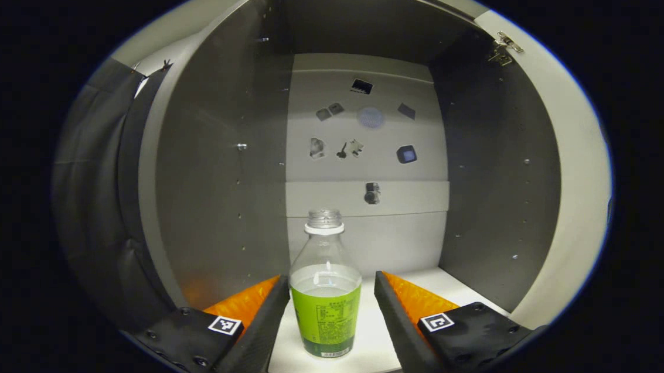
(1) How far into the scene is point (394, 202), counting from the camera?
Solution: around 14.6 inches
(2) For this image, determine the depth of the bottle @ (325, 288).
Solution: around 4.7 inches
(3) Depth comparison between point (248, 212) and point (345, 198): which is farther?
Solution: point (345, 198)
